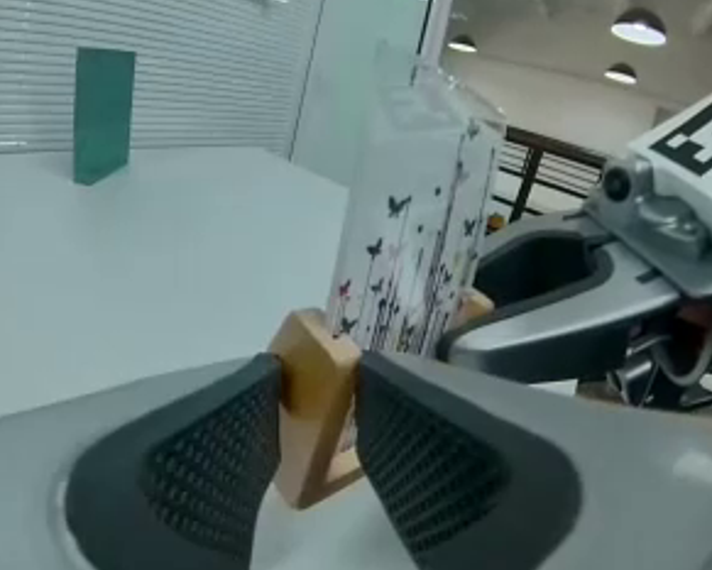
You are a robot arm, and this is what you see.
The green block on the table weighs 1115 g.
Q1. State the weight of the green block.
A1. 1115 g.

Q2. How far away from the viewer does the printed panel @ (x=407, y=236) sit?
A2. 5.0 inches

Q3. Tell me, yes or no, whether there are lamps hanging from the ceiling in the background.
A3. Yes, lamps hang from the ceiling in the background.

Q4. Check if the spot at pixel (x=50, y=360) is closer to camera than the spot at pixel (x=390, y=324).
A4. no

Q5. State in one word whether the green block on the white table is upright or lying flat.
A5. Upright.

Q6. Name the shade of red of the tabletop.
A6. It isn't red; the tabletop is white.

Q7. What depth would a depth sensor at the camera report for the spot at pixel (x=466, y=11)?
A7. 178.9 inches

